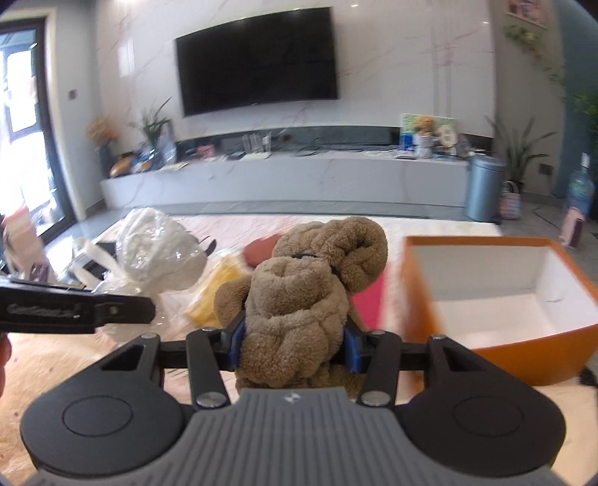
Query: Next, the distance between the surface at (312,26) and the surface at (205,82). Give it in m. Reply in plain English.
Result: The estimated distance from the surface at (205,82) to the surface at (312,26) is 0.863 meters.
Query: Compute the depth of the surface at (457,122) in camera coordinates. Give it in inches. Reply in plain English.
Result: Relative to the camera, the surface at (457,122) sits at a depth of 61.9 inches.
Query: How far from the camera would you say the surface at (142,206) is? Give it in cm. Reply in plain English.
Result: From the viewpoint of this photo, the surface at (142,206) is 223.5 centimeters away.
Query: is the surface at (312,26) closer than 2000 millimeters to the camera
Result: yes
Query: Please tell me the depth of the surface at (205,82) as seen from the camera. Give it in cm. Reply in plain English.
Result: Looking through the camera, the surface at (205,82) is about 170.8 centimeters away.
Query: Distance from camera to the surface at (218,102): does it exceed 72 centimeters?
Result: yes
